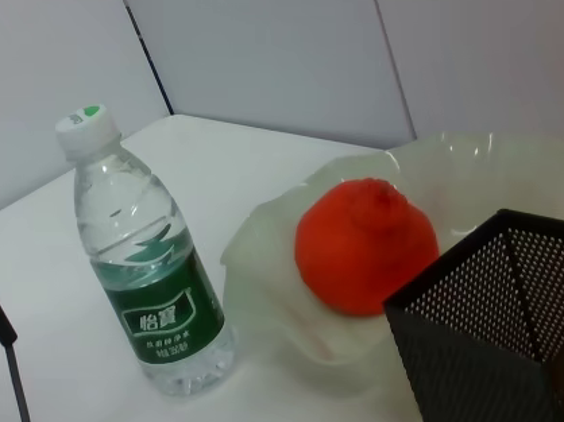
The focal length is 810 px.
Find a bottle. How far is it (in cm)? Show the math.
Position in the image: (134, 235)
Opposite edges: (80, 109), (200, 389)
Size in pixels = sqrt((200 - 80)^2 + (389 - 109)^2) = 305 px
Real size: about 18.0 cm
Depth = focal length * real size / size in pixels = 810 * 18.0 / 305 = 47.8 cm
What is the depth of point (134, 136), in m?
0.99
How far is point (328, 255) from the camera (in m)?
0.48
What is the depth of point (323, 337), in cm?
48.4
